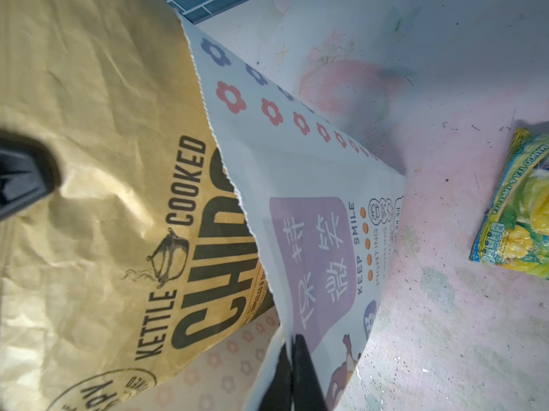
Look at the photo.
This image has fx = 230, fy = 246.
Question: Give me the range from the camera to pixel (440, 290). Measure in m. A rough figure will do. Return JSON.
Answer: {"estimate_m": 0.26}

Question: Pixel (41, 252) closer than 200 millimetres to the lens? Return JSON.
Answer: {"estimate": true}

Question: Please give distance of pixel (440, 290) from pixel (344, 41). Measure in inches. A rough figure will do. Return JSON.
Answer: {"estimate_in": 14}

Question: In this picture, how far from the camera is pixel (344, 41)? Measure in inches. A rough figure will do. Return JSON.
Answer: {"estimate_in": 14}

